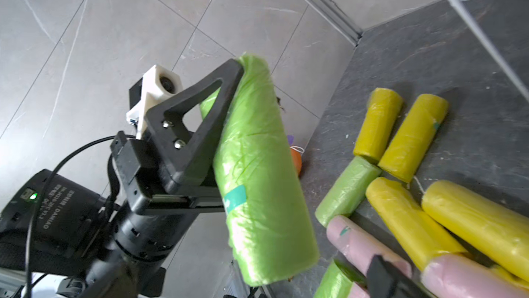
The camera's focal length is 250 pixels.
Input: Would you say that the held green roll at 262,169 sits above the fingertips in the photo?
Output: Yes.
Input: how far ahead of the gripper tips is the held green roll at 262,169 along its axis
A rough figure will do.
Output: Projected onto the approach axis, the distance from the fingertips to the held green roll at 262,169 comes to 0.05 m.
